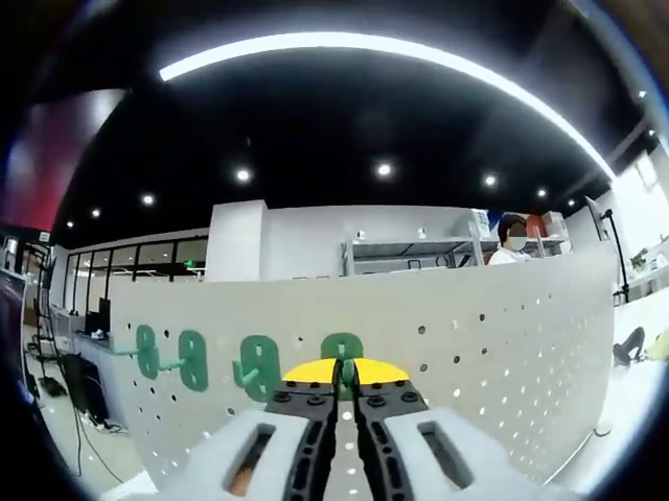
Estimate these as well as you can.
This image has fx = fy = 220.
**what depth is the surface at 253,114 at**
183.5cm

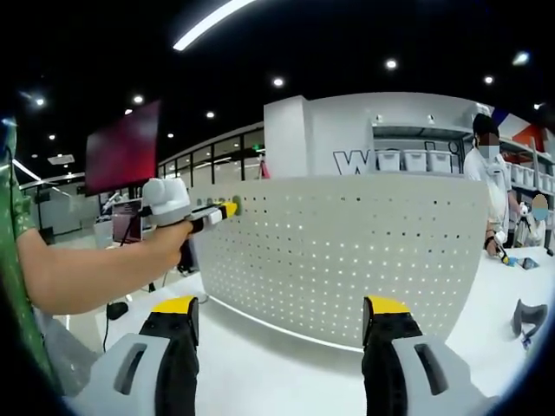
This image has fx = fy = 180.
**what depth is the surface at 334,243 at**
30.2cm

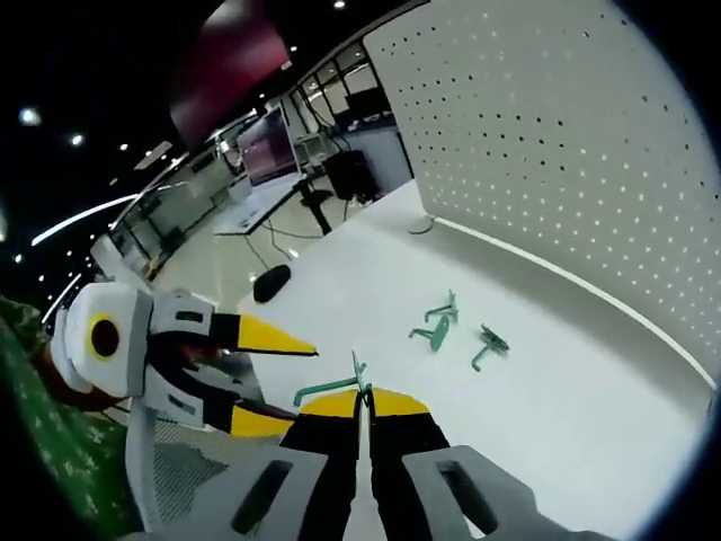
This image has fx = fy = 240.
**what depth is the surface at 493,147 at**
23.2cm

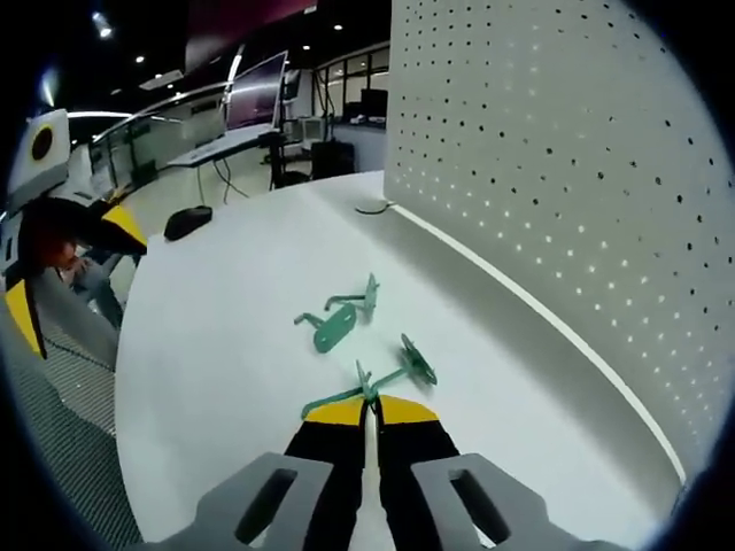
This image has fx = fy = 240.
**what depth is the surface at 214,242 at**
29.4cm

